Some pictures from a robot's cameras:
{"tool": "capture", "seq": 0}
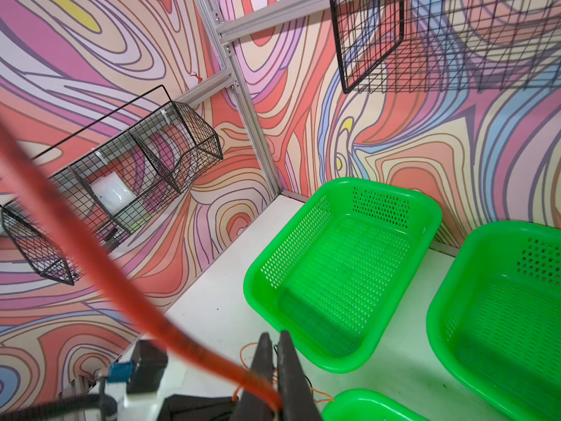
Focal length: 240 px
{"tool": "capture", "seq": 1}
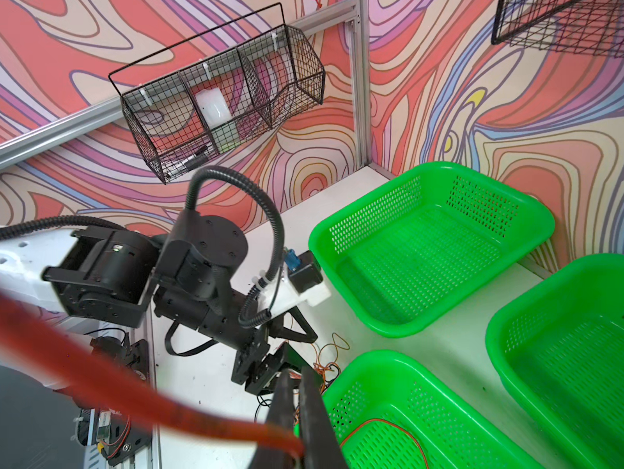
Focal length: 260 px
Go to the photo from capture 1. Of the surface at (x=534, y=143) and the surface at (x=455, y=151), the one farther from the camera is the surface at (x=455, y=151).
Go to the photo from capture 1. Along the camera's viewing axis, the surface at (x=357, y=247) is 60.8 centimetres out.
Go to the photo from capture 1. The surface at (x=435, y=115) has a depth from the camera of 59.4 centimetres.
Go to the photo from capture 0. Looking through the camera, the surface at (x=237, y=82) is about 63.3 centimetres away.
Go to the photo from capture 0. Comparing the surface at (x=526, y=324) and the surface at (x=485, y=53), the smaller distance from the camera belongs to the surface at (x=485, y=53).
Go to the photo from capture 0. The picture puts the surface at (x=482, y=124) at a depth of 36.7 centimetres.
